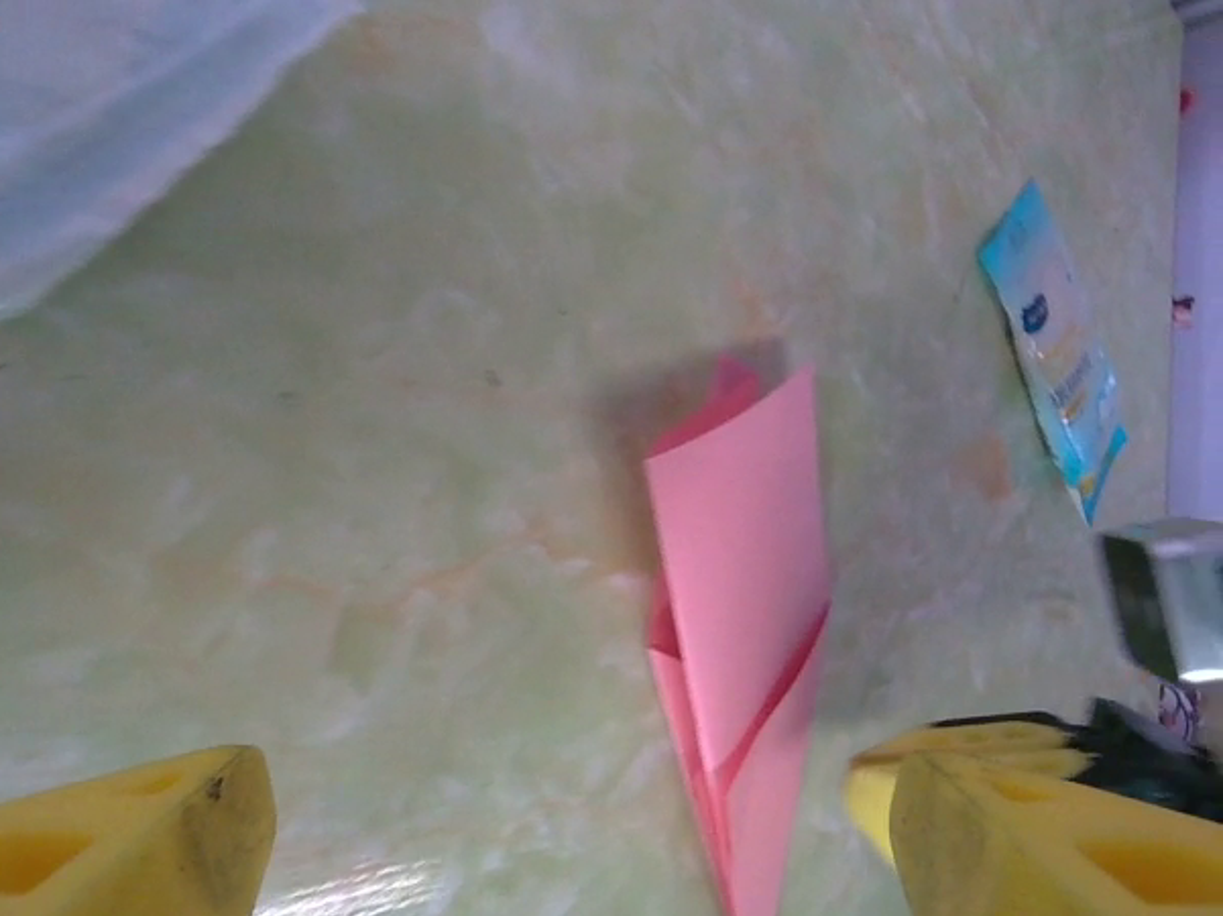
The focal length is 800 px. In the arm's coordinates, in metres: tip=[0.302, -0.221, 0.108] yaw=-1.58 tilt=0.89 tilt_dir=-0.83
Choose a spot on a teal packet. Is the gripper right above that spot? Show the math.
Teal packet: pixel (1026, 259)
Where the gripper would land: (277, 645)
Gap right in the picture ≈ 0.374 m
Gap up in the picture ≈ 0.166 m
Picture right, in the arm's axes = (cos(yaw), sin(yaw)) = (cos(-1.58), sin(-1.58)) = (-0.009, -1.000)
Picture up, in the arm's axes = (-sin(yaw), cos(yaw)) = (1.000, -0.009)
Move = gap right · picture right + gap up · picture up = 0.374 · (-0.009, -1.000) + 0.166 · (1.000, -0.009) = (0.163, -0.375) m
Goal = tip + move = (0.302, -0.221) + (0.163, -0.375) = (0.465, -0.596) m
Distance to move = √(0.163² + (-0.375)²) = 0.409 m
Lined up (within 0.02 m)? 0.409 ≥ 0.02, so no
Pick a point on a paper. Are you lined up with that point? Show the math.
Paper: pixel (741, 601)
Where the gripper would land: (277, 645)
Gap right in the picture ≈ 0.137 m
Gap up in the picture ≈ 0.003 m
Picture right, in the arm's axes = (cos(yaw), sin(yaw)) = (cos(-1.58), sin(-1.58)) = (-0.009, -1.000)
Picture up, in the arm's axes = (-sin(yaw), cos(yaw)) = (1.000, -0.009)
Move = gap right · picture right + gap up · picture up = 0.137 · (-0.009, -1.000) + 0.003 · (1.000, -0.009) = (0.002, -0.137) m
Goal = tip + move = (0.302, -0.221) + (0.002, -0.137) = (0.304, -0.358) m
Distance to move = √(0.002² + (-0.137)²) = 0.137 m
Lined up (within 0.02 m)? 0.137 ≥ 0.02, so no
